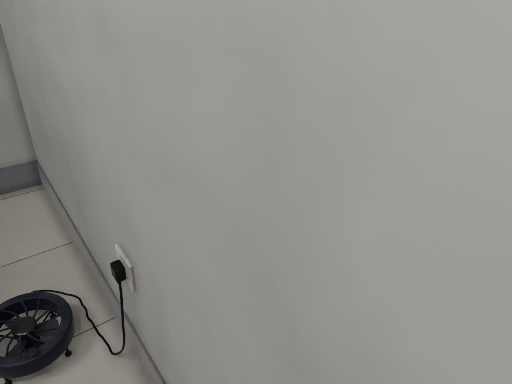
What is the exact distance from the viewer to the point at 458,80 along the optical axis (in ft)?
0.628

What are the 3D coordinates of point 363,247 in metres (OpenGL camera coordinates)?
(0.076, -0.039, -0.277)

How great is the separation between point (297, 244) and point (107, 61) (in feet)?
1.422

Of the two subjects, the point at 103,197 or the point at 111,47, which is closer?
the point at 111,47

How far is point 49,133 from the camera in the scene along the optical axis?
1.209 m

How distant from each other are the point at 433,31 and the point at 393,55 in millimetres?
25

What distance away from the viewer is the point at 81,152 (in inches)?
36.35

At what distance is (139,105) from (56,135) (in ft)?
2.342

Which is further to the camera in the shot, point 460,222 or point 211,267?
point 211,267

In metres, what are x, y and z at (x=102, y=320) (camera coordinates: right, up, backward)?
(-0.463, -0.388, -1.186)

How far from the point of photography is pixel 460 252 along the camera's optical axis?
0.218m

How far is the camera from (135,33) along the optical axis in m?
0.479

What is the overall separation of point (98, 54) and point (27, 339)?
825mm

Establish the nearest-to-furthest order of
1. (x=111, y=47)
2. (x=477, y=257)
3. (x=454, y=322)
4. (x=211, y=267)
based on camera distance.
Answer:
1. (x=477, y=257)
2. (x=454, y=322)
3. (x=211, y=267)
4. (x=111, y=47)

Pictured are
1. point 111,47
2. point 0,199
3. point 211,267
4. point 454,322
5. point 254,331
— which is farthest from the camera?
point 0,199

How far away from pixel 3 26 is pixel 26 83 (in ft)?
0.734

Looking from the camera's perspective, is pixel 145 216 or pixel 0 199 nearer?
pixel 145 216

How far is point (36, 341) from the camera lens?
3.306 feet

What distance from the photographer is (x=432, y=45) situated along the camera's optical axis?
0.197 meters

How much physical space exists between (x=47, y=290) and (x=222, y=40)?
119.0 centimetres

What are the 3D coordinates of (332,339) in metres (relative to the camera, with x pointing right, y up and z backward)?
(0.066, -0.127, -0.339)

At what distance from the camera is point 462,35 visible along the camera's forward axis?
0.184 m

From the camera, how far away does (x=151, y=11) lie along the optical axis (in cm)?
42.8
